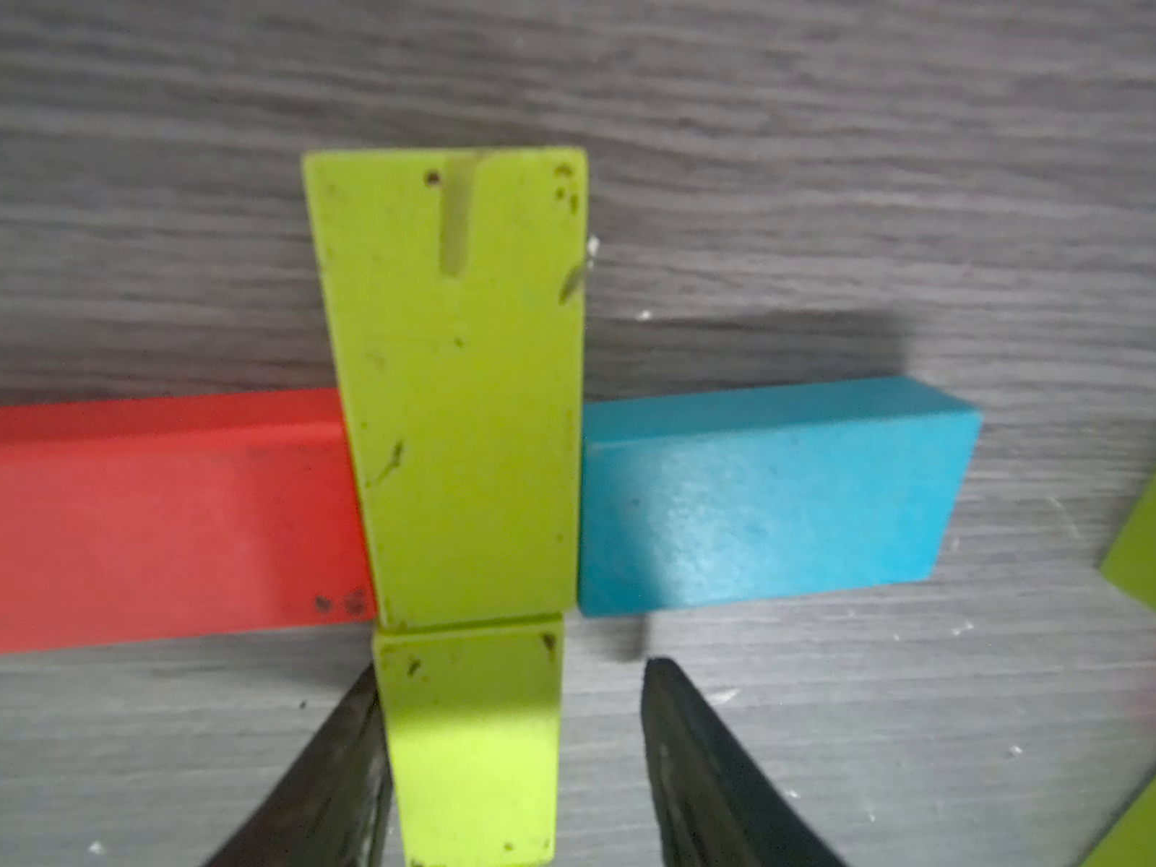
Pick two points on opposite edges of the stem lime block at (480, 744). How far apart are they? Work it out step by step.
True size: about 2.9 cm
Endpoints: (387, 744), (558, 744)
Size in pixels = 558 - 387 = 171 px
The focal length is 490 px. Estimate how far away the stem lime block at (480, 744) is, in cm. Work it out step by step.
Distance = focal length * true size / size in pixels = 490 * 2.9 / 171 = 8.3 cm
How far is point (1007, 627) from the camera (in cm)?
10.5
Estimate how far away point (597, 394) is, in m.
0.077
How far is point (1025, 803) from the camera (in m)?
0.133
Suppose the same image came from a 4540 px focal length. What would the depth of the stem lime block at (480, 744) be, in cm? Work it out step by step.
Distance = focal length * true size / size in pixels = 4540 * 2.9 / 171 = 77.0 cm
